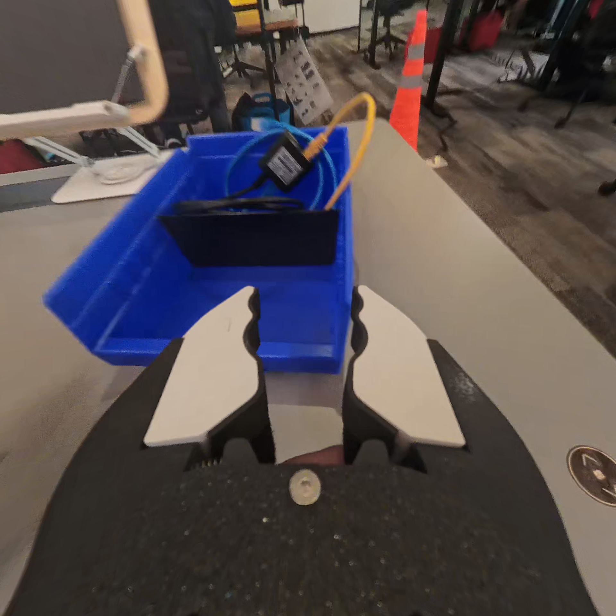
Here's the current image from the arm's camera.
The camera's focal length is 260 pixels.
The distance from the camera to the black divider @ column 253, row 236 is 11.2 inches.
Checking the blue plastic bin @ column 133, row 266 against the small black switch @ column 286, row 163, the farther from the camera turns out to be the small black switch.
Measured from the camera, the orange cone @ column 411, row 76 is 55.6 inches away.
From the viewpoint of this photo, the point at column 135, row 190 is 18.6 inches away.
